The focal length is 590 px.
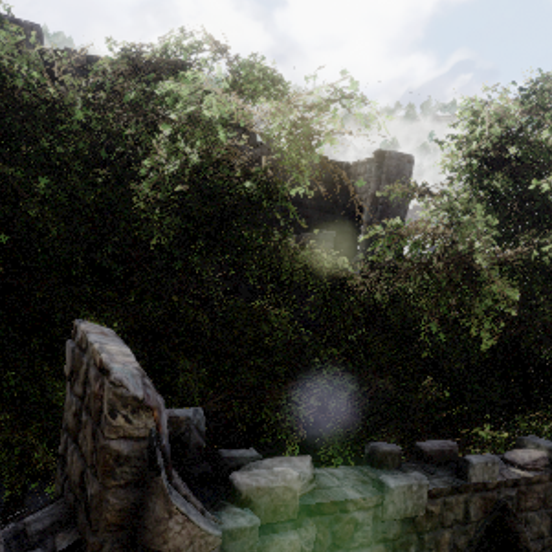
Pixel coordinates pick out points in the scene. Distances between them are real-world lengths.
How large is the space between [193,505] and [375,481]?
7.65 ft

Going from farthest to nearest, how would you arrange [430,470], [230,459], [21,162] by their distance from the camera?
[21,162]
[430,470]
[230,459]

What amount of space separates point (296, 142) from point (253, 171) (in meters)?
1.80

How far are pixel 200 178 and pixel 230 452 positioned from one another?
3.54 meters

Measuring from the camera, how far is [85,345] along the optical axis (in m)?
4.64

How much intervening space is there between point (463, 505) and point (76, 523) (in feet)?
14.2

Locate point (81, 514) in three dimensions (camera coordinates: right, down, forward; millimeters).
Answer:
(-1415, 1775, 4375)

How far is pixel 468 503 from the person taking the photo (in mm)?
6612

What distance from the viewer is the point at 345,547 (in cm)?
568

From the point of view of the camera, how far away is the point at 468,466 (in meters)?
6.62

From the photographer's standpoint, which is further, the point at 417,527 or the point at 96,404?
the point at 417,527

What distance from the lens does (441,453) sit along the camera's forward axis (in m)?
7.07

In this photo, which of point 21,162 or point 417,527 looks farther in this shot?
point 21,162

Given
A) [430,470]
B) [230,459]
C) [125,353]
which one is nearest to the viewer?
[125,353]

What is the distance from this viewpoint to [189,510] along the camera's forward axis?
164 inches

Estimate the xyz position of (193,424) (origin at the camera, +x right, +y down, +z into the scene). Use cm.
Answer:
(-75, 141, 553)

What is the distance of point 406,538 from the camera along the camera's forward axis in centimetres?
611

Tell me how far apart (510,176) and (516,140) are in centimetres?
113

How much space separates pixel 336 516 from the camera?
5580mm

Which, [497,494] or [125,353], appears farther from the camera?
[497,494]

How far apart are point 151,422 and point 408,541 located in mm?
3580

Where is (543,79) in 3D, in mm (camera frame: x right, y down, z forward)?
(5531, -3991, 11864)

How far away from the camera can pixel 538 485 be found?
23.9 ft
